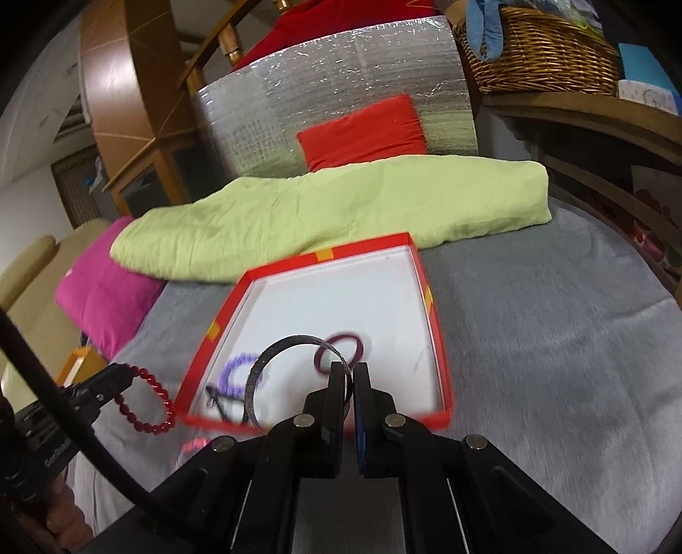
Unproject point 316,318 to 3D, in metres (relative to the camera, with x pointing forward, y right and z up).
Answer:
(0.300, -0.033, -0.022)

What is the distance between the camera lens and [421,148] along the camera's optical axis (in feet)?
2.24

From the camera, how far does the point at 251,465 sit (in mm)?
60

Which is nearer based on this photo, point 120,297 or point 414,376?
point 414,376

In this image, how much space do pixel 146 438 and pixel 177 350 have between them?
156 millimetres

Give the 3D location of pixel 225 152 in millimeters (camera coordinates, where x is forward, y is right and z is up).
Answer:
(854, -485, 594)

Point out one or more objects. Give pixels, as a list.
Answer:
- silver bangle [258,370]

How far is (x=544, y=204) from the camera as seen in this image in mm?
305

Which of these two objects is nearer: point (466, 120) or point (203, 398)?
point (203, 398)

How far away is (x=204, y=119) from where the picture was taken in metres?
0.75

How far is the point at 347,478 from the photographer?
0.16m

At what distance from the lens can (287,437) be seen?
0.07 metres

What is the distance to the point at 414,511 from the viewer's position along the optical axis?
41 mm

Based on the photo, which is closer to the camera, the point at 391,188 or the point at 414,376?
the point at 414,376

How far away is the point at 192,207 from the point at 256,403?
0.54 metres

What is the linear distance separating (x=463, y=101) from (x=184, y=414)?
1.02m

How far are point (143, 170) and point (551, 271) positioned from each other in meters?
1.20

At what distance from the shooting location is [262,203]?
47.2cm
